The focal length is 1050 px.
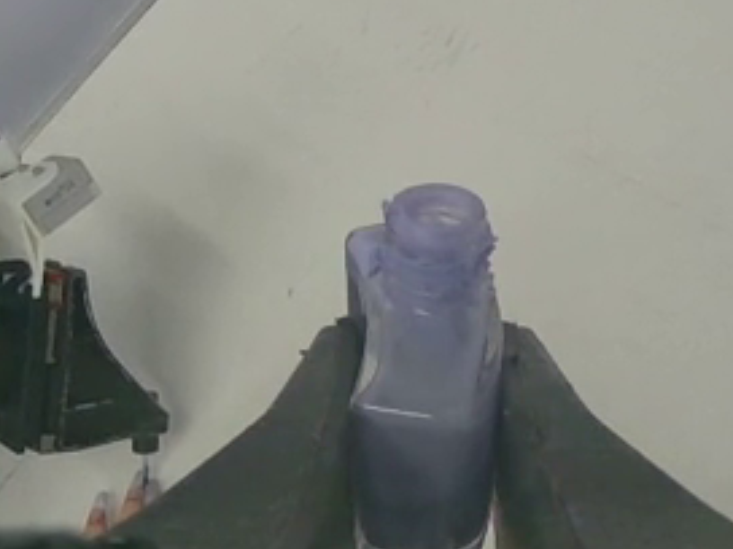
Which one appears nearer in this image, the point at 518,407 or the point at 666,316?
the point at 518,407

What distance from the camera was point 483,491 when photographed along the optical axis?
0.126m

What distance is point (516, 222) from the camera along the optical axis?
63.5 cm

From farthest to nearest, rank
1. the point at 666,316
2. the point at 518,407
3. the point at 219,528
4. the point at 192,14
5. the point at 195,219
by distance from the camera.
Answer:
the point at 192,14
the point at 195,219
the point at 666,316
the point at 518,407
the point at 219,528

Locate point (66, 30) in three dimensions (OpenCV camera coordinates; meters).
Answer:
(-0.258, -0.211, 0.917)

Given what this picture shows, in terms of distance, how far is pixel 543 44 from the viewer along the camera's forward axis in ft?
2.241

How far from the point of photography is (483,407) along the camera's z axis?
121mm

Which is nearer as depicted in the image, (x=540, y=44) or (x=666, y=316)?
(x=666, y=316)

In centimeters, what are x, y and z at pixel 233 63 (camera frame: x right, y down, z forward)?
(-9.9, -16.0, 79.3)

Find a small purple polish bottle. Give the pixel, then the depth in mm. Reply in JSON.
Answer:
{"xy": [432, 348], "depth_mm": 123}

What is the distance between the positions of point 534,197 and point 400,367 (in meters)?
0.528

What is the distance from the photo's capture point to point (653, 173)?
610 millimetres

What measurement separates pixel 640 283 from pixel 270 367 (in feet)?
0.760

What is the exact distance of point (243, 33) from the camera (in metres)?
0.801

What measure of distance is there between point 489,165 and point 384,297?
54.0 cm

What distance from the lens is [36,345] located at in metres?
0.562

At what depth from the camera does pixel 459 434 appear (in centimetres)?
11.9

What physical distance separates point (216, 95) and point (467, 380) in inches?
27.18
